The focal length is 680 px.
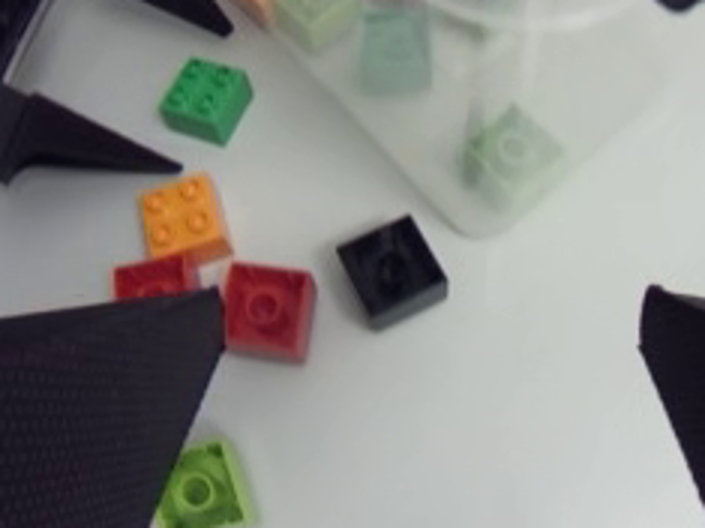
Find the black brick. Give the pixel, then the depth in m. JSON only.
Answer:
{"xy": [394, 262], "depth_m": 0.260}

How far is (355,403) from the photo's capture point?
0.841ft

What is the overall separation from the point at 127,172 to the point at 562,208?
0.618 feet

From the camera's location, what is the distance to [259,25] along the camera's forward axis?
33.3 cm

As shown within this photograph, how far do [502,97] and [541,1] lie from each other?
6.4 cm

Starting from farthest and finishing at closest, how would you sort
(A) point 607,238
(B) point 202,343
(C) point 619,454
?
(A) point 607,238 → (C) point 619,454 → (B) point 202,343

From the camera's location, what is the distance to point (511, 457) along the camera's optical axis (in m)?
0.241

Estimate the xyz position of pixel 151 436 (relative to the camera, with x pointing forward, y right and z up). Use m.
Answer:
(0.086, -0.026, -0.023)

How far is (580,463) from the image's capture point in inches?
9.30

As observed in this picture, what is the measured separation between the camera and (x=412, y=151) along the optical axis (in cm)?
25.7

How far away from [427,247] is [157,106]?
0.522 feet

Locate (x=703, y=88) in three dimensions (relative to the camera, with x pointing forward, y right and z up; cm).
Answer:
(29.3, 17.1, 8.1)

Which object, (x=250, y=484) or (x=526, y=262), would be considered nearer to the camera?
(x=250, y=484)

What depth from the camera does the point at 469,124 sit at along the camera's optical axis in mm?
198

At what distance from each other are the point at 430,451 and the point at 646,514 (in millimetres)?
84

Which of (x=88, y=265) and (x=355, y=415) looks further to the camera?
(x=88, y=265)

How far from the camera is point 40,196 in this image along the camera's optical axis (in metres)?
0.309

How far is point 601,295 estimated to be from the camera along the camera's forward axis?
0.856ft
